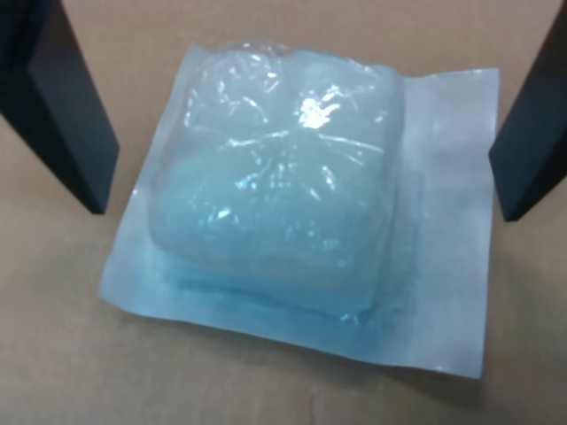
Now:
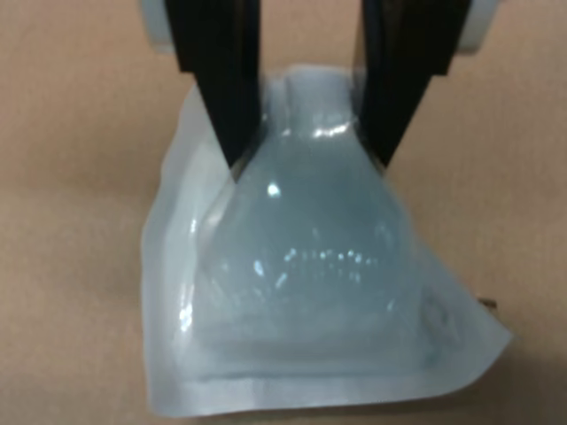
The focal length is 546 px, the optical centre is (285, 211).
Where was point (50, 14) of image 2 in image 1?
out of view
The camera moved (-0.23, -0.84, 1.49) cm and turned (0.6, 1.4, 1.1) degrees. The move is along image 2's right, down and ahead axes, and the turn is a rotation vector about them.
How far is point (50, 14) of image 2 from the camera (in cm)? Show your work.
Same point in image 1: out of view, so can't triangulate
Depth by eye ≈ 17.0 cm
